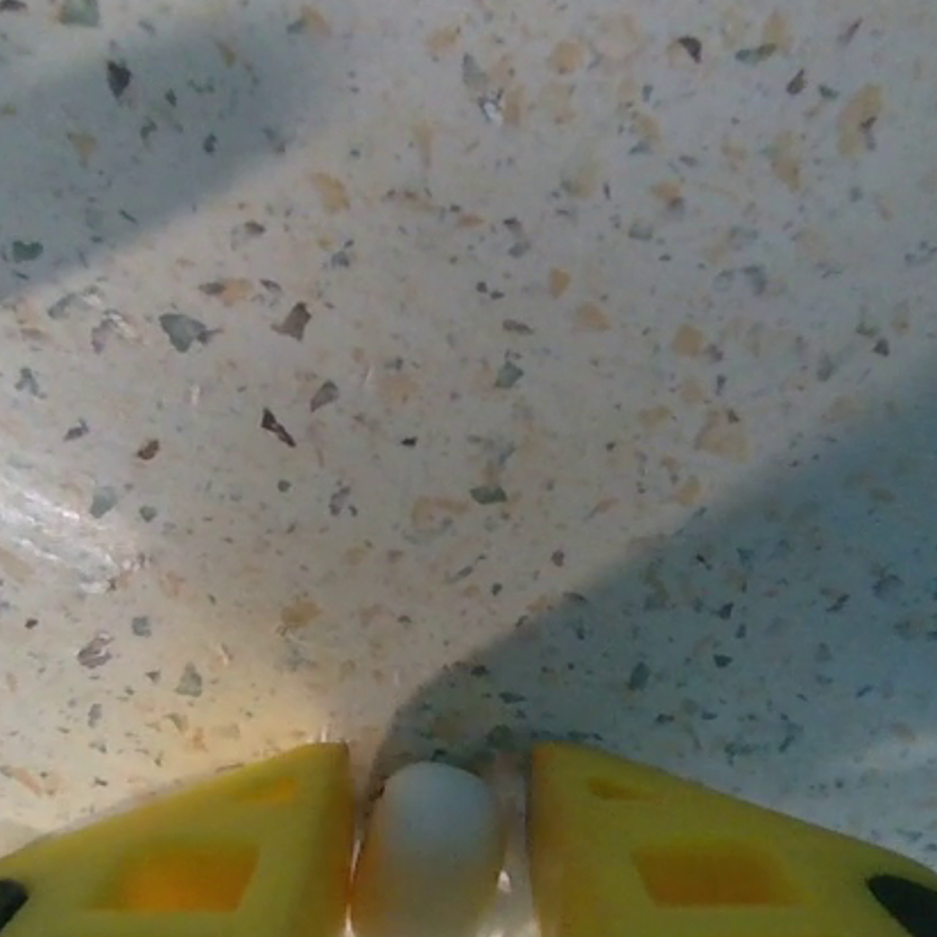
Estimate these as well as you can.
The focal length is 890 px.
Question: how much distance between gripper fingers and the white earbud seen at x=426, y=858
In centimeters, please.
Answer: 1.0

